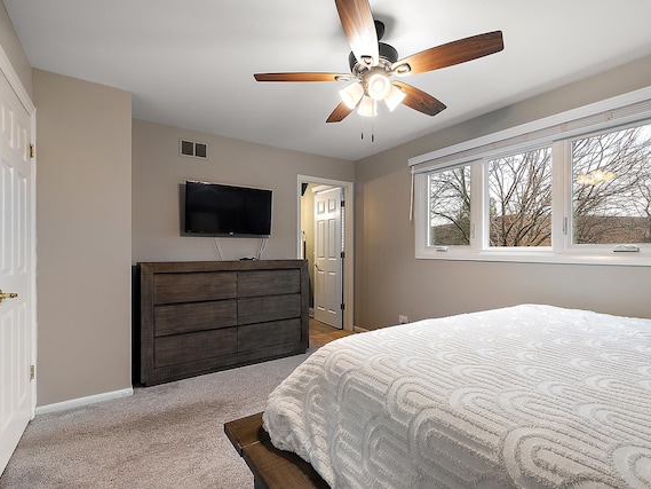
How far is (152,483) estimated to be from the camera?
5.36ft

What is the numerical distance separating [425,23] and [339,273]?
3384mm

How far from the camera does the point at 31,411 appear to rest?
226 cm

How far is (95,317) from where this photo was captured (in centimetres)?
251

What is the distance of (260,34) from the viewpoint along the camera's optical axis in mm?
1934

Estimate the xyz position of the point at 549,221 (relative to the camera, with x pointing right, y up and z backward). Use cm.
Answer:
(179, 18, -256)

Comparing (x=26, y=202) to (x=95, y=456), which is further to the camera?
(x=26, y=202)

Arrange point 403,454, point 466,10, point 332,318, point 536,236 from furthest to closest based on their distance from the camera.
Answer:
point 332,318 → point 536,236 → point 466,10 → point 403,454

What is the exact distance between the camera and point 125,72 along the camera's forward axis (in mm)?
2386

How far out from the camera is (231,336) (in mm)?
3153

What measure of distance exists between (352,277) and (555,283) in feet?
8.29

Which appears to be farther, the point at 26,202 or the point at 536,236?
the point at 536,236

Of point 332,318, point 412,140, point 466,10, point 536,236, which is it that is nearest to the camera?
point 466,10

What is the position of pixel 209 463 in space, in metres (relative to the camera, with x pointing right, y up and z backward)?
(-0.60, -1.15, -1.78)

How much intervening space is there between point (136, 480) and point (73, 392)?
3.85 feet

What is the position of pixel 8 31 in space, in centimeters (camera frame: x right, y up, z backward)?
(-167, 113, -185)

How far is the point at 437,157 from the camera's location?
330 cm

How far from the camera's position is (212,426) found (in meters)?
2.14

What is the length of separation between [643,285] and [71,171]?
3871 millimetres

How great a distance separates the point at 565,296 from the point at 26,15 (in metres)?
3.73

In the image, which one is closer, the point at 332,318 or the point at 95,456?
the point at 95,456

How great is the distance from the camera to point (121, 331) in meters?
2.61

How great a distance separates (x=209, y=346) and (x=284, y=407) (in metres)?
2.07
